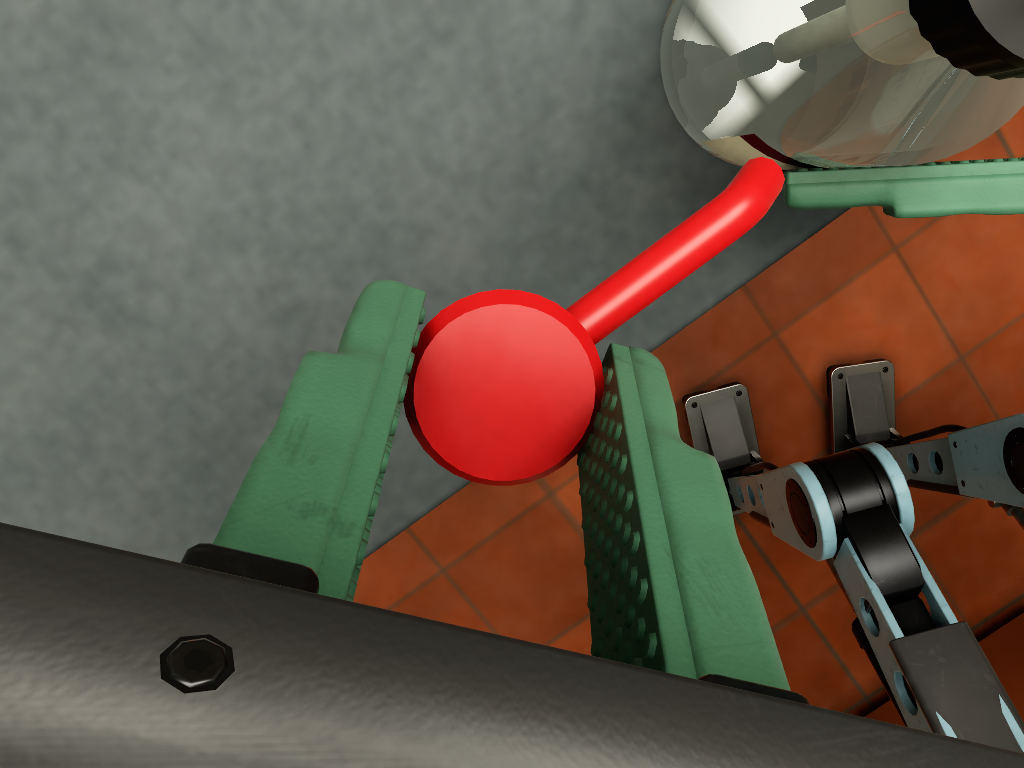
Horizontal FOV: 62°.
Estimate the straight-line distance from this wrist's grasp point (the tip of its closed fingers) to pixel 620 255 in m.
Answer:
0.174

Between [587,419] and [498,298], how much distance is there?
25 millimetres

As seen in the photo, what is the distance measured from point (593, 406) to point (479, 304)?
0.083 feet

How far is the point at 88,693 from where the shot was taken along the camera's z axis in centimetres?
5.3

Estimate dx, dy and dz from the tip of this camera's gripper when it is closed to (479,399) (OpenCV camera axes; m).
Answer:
(-0.004, 0.006, -0.013)

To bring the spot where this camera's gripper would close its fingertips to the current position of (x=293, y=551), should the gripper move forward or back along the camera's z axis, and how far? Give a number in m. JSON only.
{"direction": "back", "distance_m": 0.068}

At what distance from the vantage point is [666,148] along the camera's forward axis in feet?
1.009

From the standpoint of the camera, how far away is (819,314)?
121.5 cm

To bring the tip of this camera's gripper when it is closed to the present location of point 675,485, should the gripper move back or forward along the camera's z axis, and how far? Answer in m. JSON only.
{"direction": "back", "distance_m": 0.038}

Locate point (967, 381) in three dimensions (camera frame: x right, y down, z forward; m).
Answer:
(0.673, -0.004, 1.252)

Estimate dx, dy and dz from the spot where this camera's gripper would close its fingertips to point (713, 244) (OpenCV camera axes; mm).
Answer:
(35, -19, -13)

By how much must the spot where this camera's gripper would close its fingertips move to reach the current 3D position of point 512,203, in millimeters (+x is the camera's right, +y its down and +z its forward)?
(2, -62, 156)

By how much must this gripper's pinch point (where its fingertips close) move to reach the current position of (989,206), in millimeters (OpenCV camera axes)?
(132, -45, 79)

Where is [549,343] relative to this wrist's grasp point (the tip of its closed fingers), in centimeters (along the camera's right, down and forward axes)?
(0.7, -0.3, -1.5)

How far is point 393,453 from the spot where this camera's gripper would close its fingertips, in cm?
18.4

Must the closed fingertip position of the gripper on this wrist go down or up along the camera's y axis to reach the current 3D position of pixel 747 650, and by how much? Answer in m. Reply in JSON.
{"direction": "down", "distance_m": 0.033}

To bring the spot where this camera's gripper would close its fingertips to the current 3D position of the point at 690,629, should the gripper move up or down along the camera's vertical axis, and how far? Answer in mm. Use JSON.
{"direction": "down", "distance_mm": 30}

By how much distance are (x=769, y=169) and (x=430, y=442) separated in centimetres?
7.4

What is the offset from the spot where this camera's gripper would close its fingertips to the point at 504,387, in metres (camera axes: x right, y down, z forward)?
(0.000, 0.004, -0.013)

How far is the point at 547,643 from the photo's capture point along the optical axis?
1.313 m
